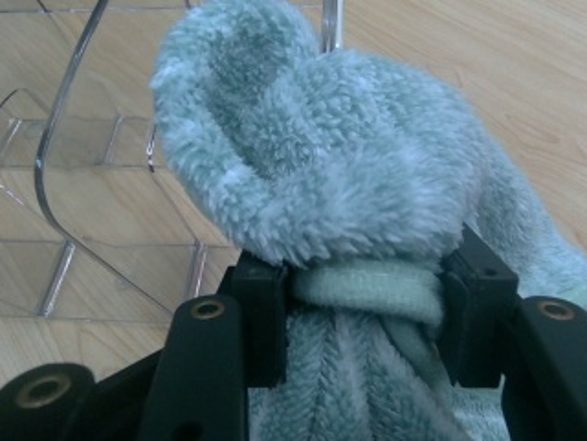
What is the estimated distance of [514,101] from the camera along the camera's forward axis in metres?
0.265

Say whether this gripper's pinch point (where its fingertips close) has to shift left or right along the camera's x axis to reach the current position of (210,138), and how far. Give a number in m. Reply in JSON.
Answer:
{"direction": "left", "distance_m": 0.035}

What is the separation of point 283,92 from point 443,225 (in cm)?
5.0

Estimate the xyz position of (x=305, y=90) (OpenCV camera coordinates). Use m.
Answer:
(0.003, -0.032, 0.099)

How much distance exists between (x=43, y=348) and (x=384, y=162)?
0.709 ft

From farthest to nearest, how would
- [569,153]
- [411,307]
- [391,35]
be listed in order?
[391,35]
[569,153]
[411,307]

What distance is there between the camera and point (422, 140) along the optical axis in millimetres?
90

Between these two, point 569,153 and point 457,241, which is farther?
point 569,153

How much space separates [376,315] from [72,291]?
20.4cm

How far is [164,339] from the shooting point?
0.699 feet

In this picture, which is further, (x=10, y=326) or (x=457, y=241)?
(x=10, y=326)

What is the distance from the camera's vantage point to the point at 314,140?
0.305 feet

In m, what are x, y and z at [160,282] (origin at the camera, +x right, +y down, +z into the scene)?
(-0.074, 0.035, 0.229)

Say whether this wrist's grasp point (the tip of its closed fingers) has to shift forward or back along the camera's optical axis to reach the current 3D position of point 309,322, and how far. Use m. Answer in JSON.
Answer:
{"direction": "back", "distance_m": 0.022}

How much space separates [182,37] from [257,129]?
27mm

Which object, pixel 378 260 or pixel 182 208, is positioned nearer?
pixel 378 260

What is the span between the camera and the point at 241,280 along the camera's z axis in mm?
81

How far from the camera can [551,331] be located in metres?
0.063

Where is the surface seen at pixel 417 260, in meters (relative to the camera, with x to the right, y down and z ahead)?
(0.027, 0.009, 0.084)

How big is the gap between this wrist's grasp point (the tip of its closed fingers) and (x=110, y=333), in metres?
0.164

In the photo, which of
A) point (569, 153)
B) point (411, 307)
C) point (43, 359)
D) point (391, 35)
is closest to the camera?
point (411, 307)

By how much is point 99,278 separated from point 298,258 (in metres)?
0.188

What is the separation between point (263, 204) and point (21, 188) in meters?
0.254

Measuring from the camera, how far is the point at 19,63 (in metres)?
0.339

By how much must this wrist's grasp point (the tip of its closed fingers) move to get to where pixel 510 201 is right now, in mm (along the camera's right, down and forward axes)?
(52, -12, 10)

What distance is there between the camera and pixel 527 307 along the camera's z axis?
0.069 m

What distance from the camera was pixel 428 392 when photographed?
86 millimetres
